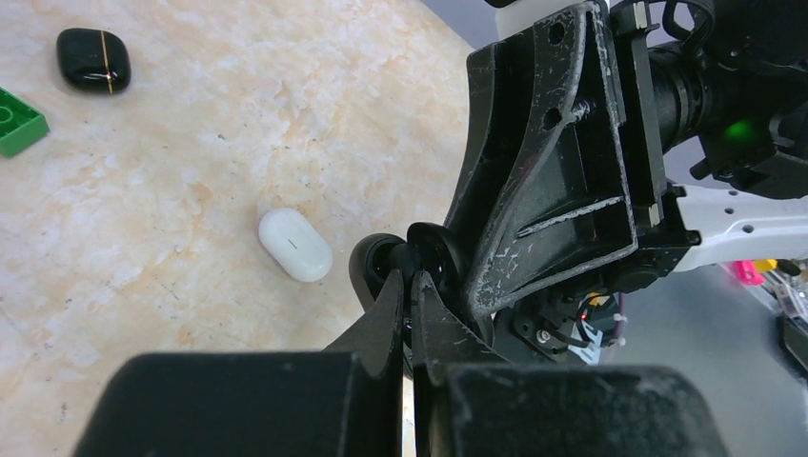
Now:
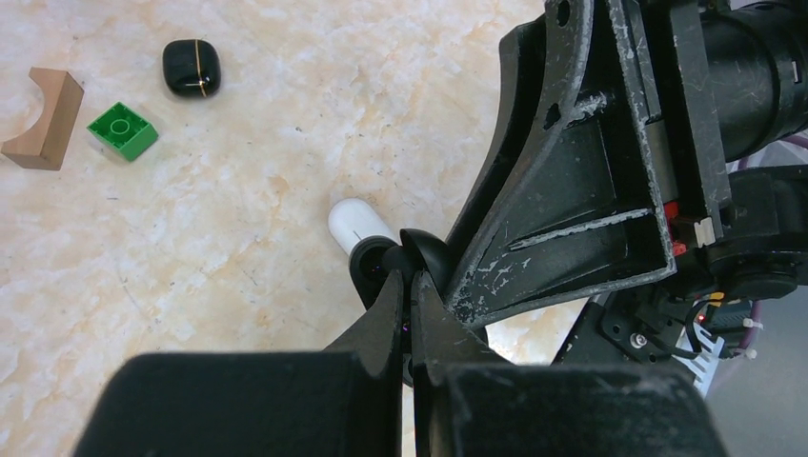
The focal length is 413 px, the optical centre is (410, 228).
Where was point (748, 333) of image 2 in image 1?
[617, 326]
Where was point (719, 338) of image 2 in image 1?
[599, 331]
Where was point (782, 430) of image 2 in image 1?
hidden
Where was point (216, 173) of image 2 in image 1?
[126, 177]
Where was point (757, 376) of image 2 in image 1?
[627, 360]
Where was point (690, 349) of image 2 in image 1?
[581, 340]
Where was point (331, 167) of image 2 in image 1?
[257, 176]
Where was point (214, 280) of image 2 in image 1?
[125, 295]
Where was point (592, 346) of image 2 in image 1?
[506, 344]
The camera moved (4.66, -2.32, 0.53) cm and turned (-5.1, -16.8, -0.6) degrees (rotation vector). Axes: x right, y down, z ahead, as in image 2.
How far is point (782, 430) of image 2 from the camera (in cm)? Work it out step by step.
Match in image 1: hidden, so can't triangulate
Depth by eye ≈ 37.5 cm
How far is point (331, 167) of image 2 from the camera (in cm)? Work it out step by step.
Match in image 1: (257, 176)
Lens distortion: small
Without the rotation = (257, 176) rotated by (5.1, 16.8, 0.6) degrees = (384, 141)
Disparity in x = 384 − 331 = 53 px
Pixels from centre = 384 − 410 = -26 px
Depth = (focal length × move right − pixels from centre × move ahead) / disparity = (413 × 4.66 − (-26) × 0.53) / 53 = (1924.58 − (-13.78)) / 53 = 1938.36 / 53 = 36.6 cm
